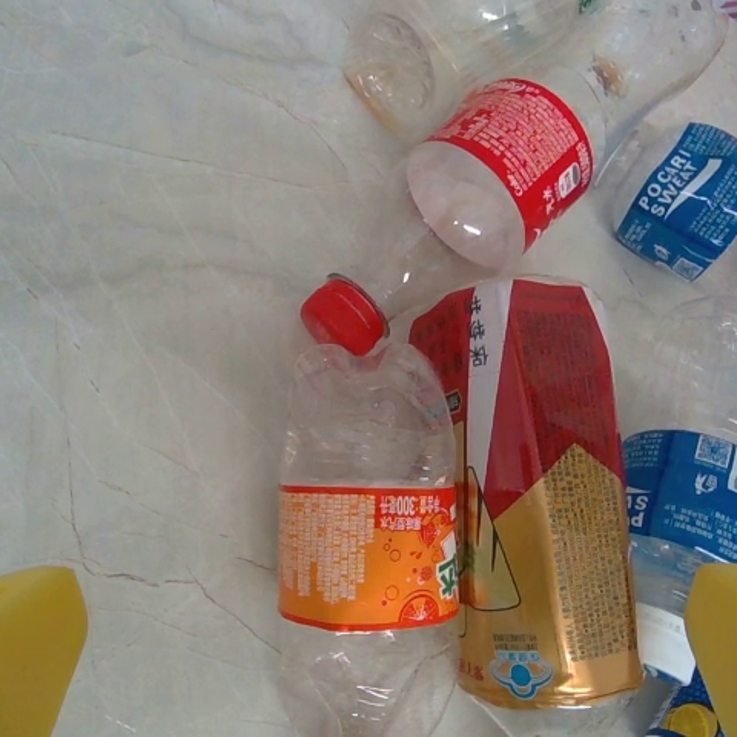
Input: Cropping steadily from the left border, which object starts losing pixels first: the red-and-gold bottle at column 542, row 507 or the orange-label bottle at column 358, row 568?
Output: The orange-label bottle
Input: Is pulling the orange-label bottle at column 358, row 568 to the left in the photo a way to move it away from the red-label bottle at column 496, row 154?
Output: Yes
